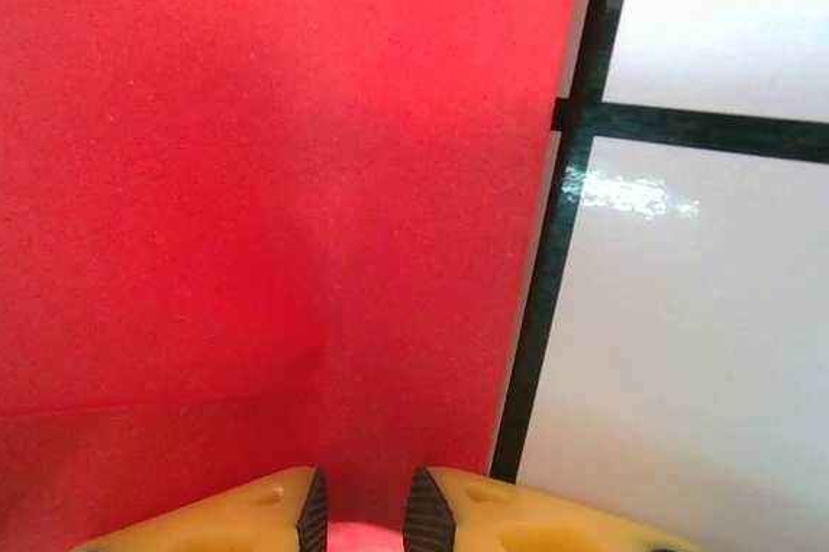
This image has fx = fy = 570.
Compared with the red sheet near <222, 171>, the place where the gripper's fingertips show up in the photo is lower.
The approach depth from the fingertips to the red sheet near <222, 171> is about 2.1cm.
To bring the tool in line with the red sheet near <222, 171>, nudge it left.
